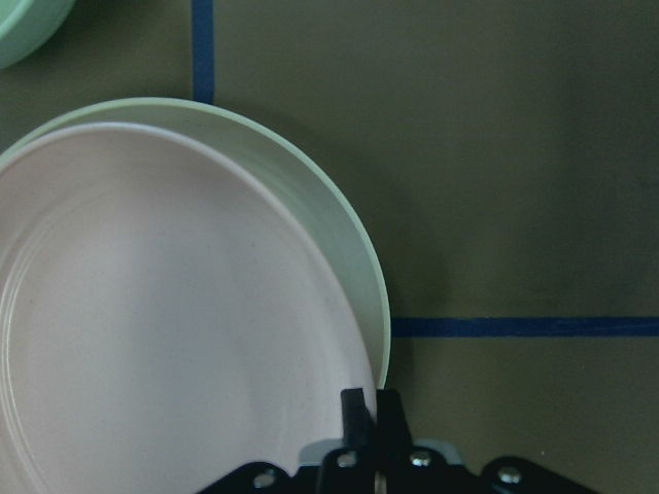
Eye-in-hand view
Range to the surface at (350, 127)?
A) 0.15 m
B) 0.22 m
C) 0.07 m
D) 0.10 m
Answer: B)
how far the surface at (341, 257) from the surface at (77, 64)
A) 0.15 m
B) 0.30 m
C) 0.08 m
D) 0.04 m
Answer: A)
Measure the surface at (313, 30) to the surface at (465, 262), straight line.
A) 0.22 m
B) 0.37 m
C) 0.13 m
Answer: C)
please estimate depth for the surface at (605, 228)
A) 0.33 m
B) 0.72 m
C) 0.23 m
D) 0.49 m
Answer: C)
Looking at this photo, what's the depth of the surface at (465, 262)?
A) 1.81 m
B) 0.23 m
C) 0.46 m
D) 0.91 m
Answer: B)
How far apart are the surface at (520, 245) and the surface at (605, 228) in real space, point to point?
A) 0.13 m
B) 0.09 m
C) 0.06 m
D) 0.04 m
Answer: D)
